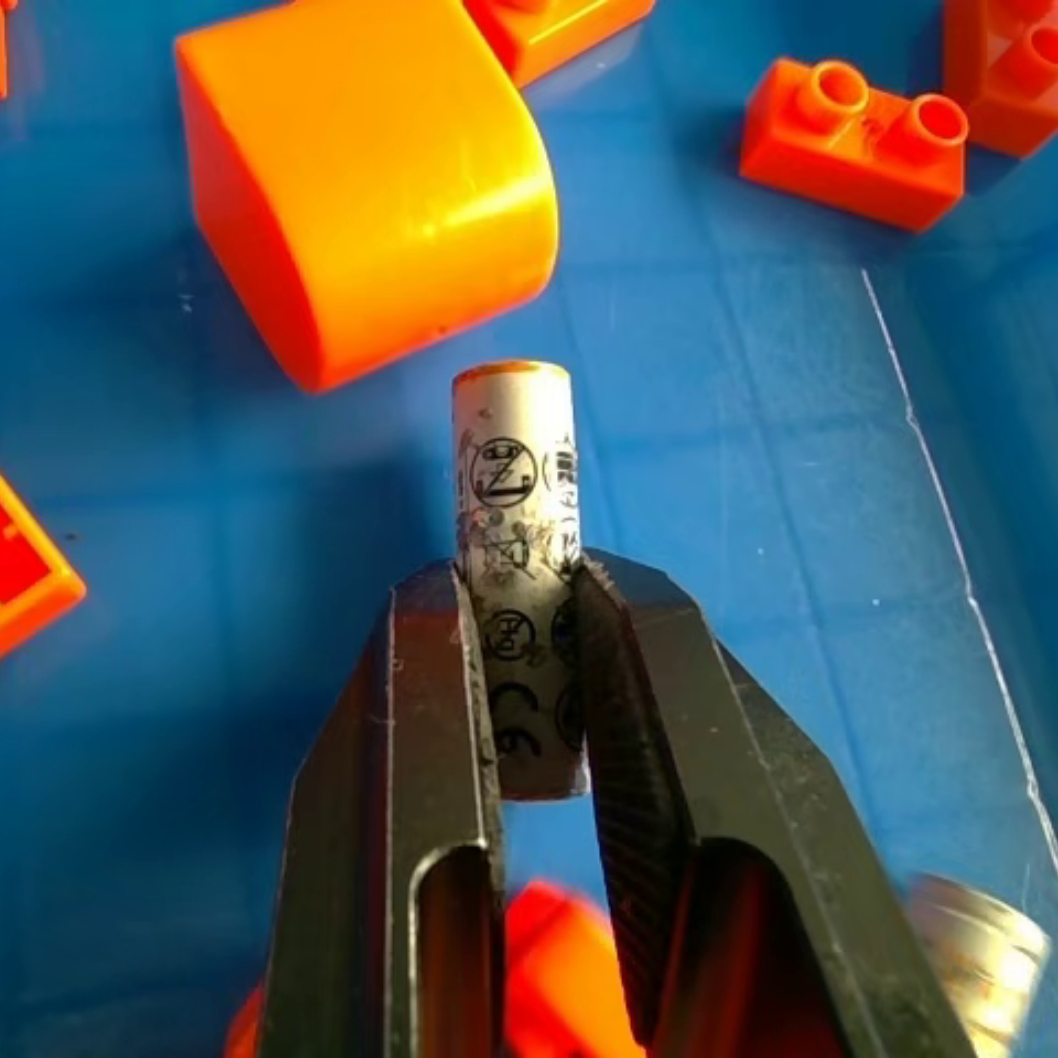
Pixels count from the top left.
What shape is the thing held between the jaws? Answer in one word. Cylinder
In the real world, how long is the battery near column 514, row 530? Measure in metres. 0.047
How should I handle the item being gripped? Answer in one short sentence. Hold it gently around its sides without crushing or puncturing it.
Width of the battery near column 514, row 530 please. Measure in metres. 0.011
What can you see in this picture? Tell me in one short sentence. A black gripper holds a small battery above a blue surface with orange plastic blocks and a silvery cylindrical object nearby.
